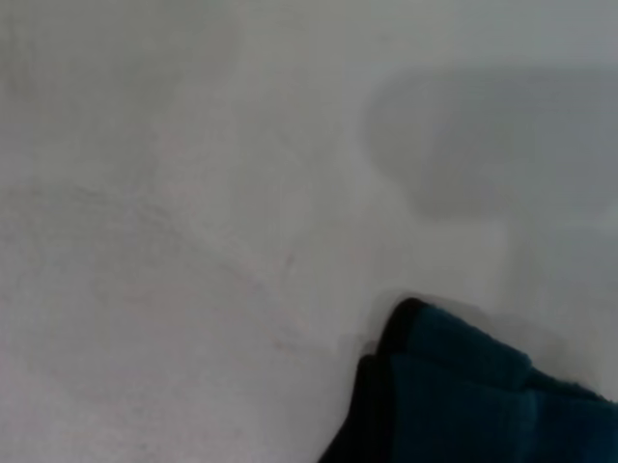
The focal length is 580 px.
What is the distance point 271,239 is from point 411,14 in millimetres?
86

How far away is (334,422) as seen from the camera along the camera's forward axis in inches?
7.80

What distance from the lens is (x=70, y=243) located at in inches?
7.54

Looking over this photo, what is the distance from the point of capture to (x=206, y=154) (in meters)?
0.191

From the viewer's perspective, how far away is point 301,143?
0.191 meters

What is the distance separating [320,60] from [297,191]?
43 mm

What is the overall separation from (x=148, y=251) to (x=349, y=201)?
68 millimetres

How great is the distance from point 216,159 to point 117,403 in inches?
3.44

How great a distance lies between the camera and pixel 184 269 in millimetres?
193

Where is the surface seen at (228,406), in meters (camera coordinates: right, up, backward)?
(-0.029, -0.058, -0.197)

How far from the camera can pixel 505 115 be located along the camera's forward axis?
0.195 metres

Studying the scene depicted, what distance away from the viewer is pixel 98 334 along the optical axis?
0.194 meters

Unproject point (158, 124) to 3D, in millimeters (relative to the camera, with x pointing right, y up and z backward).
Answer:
(-51, 35, -190)

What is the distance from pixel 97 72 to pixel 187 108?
3.1cm

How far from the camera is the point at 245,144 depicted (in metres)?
0.191

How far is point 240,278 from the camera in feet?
0.635

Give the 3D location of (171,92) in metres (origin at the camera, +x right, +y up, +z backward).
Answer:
(-0.046, 0.045, -0.189)

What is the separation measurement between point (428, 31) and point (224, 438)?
15.0 cm
